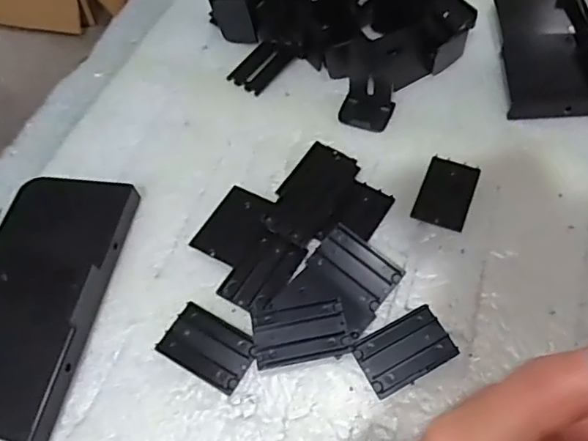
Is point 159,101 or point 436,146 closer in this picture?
point 436,146

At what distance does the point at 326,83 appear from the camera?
1.456 ft

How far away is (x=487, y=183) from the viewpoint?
15.13 inches

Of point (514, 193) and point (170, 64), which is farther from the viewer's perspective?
point (170, 64)

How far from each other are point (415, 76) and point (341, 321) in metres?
0.217

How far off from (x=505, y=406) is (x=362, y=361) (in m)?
0.186

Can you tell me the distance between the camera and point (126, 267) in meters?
0.369

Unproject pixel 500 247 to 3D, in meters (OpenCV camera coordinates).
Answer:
(0.136, 0.018, 0.358)

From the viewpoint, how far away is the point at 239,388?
324 mm

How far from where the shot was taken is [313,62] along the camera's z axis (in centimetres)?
45.7

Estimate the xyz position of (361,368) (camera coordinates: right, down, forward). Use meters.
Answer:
(0.040, 0.087, 0.323)

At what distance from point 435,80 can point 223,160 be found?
0.594 feet

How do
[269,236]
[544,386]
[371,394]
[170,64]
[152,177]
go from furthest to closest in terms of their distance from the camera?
[170,64] → [152,177] → [269,236] → [371,394] → [544,386]

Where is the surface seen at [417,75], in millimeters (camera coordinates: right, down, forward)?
(99, -116, 438)

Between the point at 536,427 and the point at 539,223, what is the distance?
25.4cm

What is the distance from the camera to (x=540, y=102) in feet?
1.345

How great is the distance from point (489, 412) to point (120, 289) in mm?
271

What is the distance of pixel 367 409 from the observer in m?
0.312

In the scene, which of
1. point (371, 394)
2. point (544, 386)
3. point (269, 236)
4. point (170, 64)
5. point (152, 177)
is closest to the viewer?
point (544, 386)

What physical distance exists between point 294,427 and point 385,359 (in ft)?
0.213

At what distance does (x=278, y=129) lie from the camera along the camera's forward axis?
0.425 meters

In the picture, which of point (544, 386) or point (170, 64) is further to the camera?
point (170, 64)

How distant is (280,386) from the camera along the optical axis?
1.059 ft
